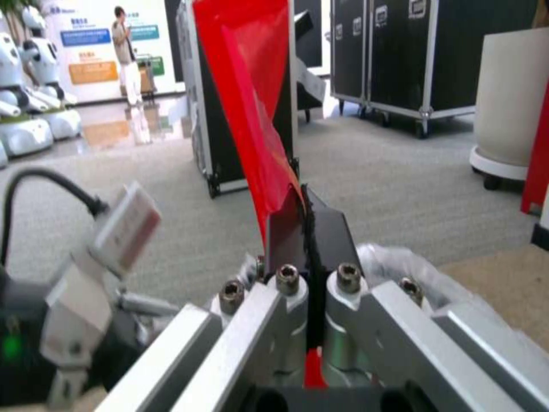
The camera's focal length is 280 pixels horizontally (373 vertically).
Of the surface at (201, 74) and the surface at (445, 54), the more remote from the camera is the surface at (445, 54).
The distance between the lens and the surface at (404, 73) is 2.0 meters.
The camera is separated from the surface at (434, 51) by 1.8 meters.
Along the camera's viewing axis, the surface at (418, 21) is 1.8 meters out.
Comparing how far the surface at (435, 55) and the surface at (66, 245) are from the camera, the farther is the surface at (435, 55).
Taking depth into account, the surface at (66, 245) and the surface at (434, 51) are 2.2 meters apart.
